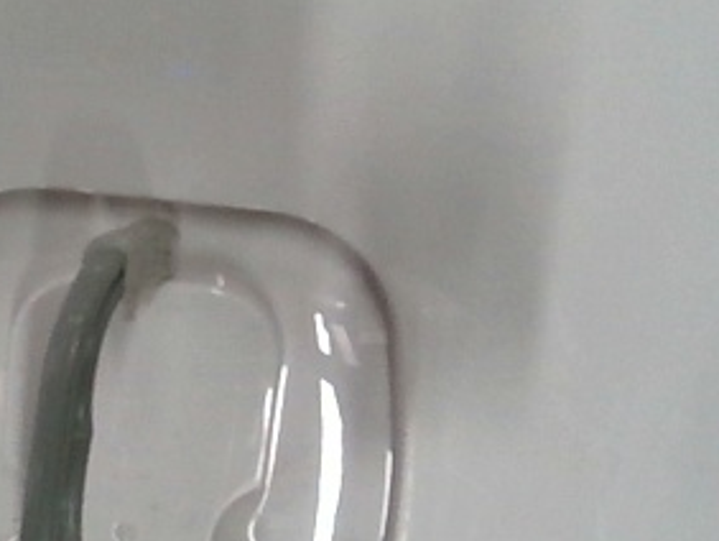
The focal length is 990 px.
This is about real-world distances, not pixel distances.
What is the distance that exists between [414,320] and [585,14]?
5.8 cm

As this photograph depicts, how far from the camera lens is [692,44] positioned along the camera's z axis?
17.1cm

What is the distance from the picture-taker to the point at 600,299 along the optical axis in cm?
18.1

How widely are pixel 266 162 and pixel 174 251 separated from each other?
22 millimetres

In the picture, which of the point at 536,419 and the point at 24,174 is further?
the point at 536,419

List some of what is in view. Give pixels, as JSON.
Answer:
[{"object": "clear handle", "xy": [67, 521]}]

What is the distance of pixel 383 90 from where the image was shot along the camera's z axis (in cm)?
16.7

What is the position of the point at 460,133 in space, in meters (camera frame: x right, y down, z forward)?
(0.016, -0.023, 0.170)

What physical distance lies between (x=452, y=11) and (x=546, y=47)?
0.055 ft

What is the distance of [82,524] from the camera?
0.18m

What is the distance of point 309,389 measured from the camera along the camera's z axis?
0.18 meters

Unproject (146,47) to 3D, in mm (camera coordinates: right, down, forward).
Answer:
(-35, -37, 160)

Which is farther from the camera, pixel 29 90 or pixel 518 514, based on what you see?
pixel 518 514

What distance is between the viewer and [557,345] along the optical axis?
0.18 metres

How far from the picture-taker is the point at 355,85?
0.17 meters

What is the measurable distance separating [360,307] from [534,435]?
4.0cm

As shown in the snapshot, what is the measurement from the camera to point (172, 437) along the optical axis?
178mm
